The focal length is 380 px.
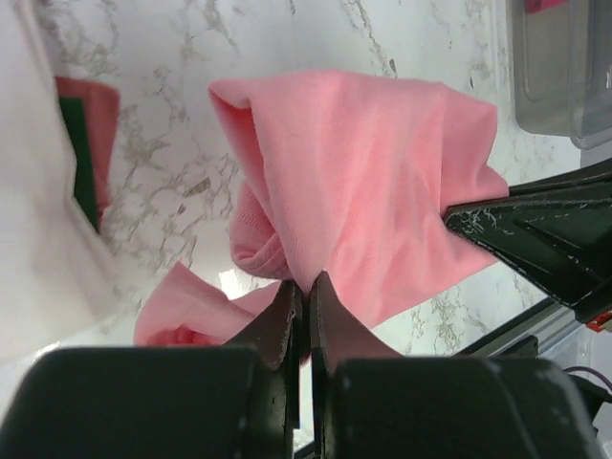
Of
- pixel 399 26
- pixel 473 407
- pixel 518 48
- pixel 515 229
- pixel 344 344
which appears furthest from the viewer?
pixel 518 48

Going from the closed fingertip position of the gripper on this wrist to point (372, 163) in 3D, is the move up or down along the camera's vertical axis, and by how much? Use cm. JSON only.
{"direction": "up", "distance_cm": 4.9}

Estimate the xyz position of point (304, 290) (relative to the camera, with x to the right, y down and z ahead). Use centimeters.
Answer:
(-0.2, 1.9, 11.9)

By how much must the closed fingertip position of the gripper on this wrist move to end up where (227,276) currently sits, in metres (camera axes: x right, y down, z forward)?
(-0.073, 0.022, 0.183)

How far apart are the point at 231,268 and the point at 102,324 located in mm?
109

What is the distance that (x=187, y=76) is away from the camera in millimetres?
289

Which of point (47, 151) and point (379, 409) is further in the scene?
point (47, 151)

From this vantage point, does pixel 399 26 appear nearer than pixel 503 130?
Yes

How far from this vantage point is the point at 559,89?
536 millimetres

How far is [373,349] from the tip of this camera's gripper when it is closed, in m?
0.076

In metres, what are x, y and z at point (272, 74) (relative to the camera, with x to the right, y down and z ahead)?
(-0.034, -0.135, 0.322)

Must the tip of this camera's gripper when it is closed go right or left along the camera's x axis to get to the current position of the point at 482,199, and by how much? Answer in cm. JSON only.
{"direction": "right", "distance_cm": 9.6}

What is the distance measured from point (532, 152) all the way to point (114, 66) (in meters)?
0.542

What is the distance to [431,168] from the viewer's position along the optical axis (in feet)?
0.656

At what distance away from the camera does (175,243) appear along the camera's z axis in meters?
0.304

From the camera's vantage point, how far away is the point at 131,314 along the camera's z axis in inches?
11.62

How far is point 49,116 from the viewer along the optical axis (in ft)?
0.726

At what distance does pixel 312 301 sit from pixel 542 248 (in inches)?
5.90

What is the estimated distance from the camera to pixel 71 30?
247 mm

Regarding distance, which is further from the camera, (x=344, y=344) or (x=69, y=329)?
(x=69, y=329)

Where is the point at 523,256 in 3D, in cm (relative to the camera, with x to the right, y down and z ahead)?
(11.6, 1.4, 20.3)

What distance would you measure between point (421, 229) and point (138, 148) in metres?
0.214

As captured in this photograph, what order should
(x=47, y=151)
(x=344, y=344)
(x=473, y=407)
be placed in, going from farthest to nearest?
1. (x=47, y=151)
2. (x=344, y=344)
3. (x=473, y=407)

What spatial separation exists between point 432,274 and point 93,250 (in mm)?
235

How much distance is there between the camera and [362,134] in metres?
0.163

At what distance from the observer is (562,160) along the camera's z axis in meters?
0.591

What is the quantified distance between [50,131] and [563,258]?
29.8cm
